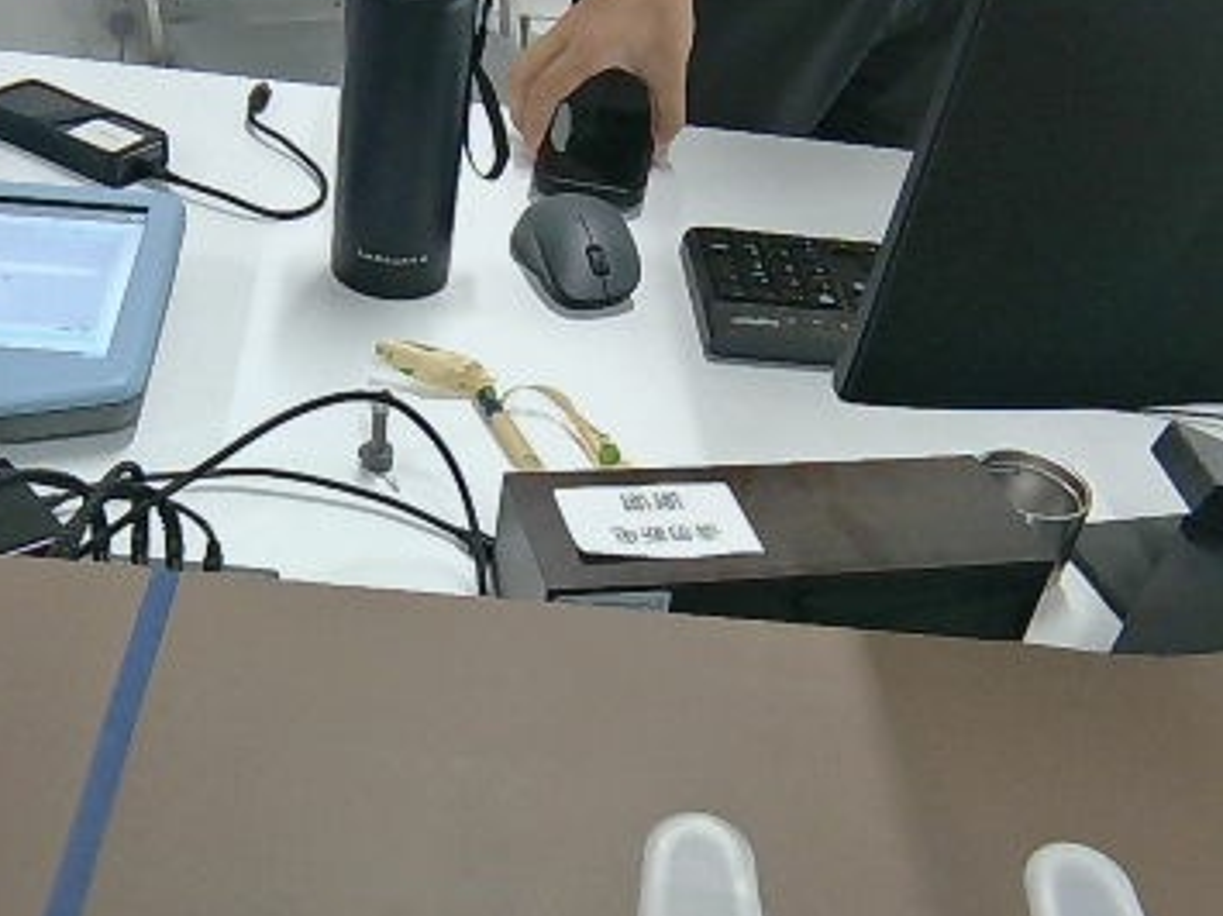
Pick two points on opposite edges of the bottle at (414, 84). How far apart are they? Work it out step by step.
Real size ≈ 6.7 cm
Edge pixels: (341, 80), (465, 87)
Size in the image = √((465 - 341)² + (87 - 80)²) = 124 px
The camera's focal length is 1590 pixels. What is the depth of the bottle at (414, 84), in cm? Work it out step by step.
Distance = focal length × real size / size in the image = 1590 × 6.7 / 124 = 85.9 cm
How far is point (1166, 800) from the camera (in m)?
0.520
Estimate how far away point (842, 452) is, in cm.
85.5
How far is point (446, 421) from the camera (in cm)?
83.1
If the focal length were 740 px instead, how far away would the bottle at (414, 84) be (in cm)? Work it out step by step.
Distance = focal length × real size / size in the image = 740 × 6.7 / 124 = 40.0 cm
